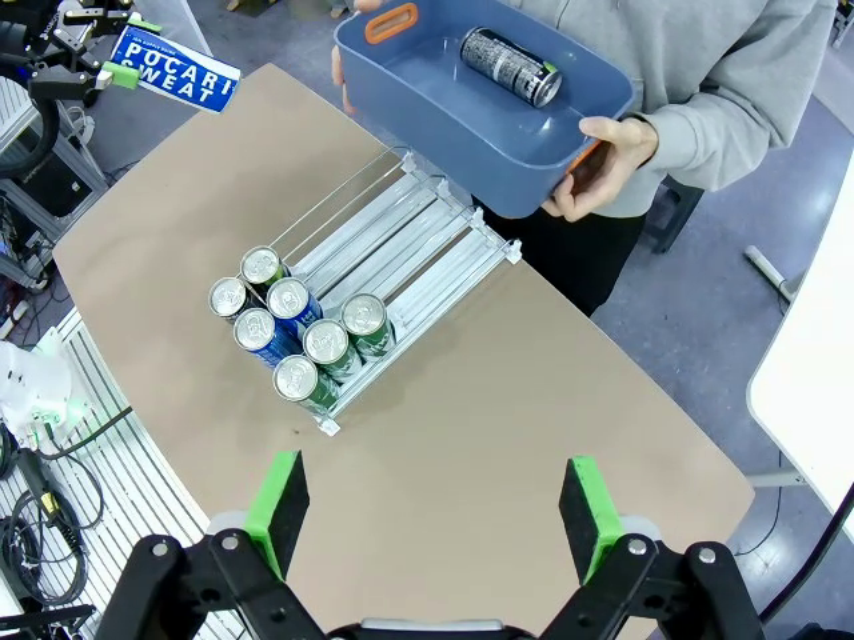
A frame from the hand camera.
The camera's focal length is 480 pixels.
Would a finger opening of 2 centimeters be wide enough for the green can seen at (368, 327)? (yes/no) -> no
Express, in the camera's frame, the shift needed to bring the green can seen at (368, 327) to the location of the black can seen at (487, 52): left/right, up/down, forward/back. Measure in cm. A rough figure will do. -> 13 centimeters to the right; 31 centimeters up; 5 centimeters back
Which direction in the image, down or up, should the green can seen at (368, 327) be moved toward the blue bin seen at (410, 100)? -> up
